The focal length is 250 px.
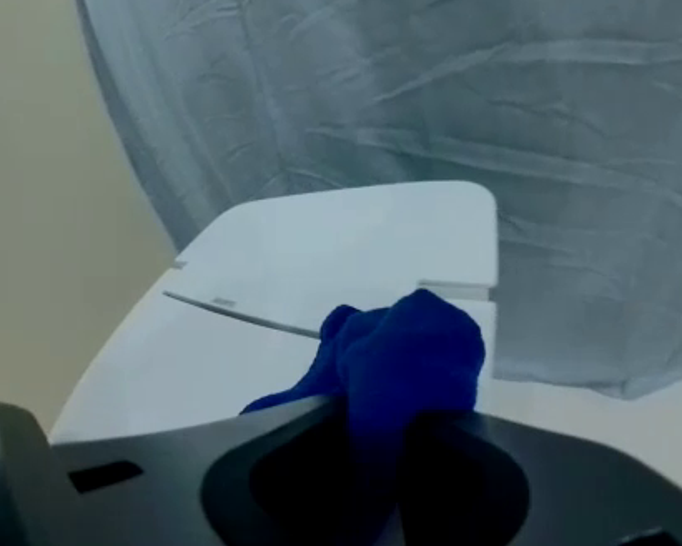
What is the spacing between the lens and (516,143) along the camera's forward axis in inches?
10.20

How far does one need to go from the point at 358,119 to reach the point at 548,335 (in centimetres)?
55.1

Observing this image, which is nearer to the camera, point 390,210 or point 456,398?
point 456,398

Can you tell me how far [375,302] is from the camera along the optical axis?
171mm

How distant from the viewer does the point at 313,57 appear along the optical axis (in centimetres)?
30.7

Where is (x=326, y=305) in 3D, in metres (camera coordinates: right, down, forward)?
(-0.010, 0.024, 0.183)

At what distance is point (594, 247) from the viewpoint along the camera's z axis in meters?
0.268

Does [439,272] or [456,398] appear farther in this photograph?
[439,272]

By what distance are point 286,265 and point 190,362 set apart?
0.121 metres

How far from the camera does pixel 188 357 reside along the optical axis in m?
0.202

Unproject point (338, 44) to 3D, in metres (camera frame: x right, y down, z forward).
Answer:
(-0.013, -0.318, 0.278)

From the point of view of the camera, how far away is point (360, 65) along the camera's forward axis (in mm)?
289

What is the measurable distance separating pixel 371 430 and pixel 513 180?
0.358 m

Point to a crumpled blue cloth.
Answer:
(403, 358)

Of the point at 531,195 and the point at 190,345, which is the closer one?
the point at 190,345

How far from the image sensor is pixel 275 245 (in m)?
0.266

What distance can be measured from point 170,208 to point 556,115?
3.620 feet

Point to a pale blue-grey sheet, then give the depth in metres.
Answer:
[503,50], 0.196 metres

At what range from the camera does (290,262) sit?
0.237 meters
